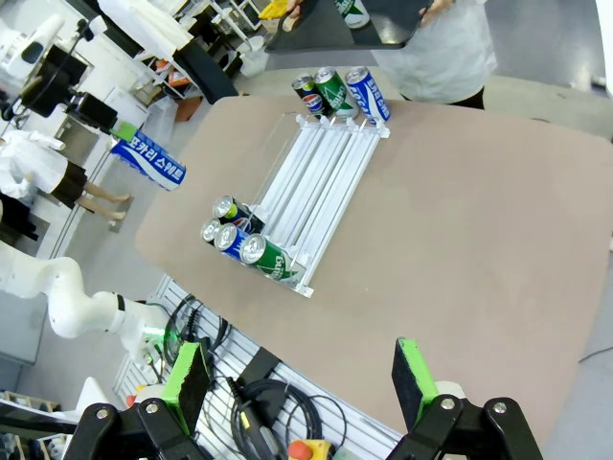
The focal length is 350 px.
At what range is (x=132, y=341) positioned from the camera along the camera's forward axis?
3.016ft

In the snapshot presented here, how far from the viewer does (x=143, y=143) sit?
1.480 ft

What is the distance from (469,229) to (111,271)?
3.19 meters

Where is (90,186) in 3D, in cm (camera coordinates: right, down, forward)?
(-204.7, -50.3, 284.2)

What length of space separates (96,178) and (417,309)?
453.6cm

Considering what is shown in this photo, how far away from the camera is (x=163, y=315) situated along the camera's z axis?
101.2cm

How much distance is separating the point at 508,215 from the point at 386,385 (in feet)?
1.10

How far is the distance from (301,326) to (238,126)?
0.66 m

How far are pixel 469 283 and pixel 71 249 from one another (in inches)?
181.31

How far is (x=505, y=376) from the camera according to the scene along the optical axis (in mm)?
418

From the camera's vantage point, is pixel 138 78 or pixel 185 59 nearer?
pixel 185 59

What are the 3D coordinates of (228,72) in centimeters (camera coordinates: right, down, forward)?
(-72.5, -154.2, 292.0)

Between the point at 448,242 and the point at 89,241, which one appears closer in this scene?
the point at 448,242

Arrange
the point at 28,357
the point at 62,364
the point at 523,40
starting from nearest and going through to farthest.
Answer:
the point at 523,40, the point at 62,364, the point at 28,357

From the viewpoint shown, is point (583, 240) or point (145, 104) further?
point (145, 104)

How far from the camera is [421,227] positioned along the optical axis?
57.8 centimetres

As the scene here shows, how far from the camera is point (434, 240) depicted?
1.830ft

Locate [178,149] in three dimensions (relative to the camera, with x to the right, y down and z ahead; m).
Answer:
(-1.210, -0.844, 3.074)

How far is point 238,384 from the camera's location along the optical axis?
79.6cm

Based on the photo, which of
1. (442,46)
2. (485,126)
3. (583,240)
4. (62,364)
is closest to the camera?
(583,240)

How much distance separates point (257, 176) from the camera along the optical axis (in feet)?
2.79

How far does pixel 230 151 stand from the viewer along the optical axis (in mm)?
962

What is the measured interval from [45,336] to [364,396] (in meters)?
4.52
